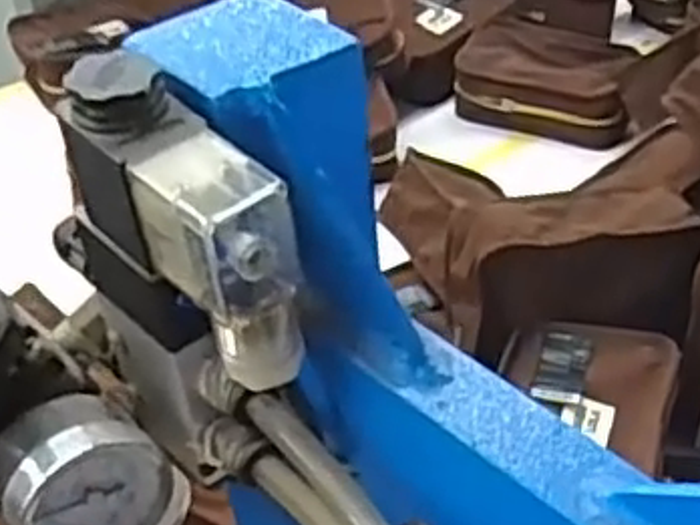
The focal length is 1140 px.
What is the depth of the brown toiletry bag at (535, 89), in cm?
125.3
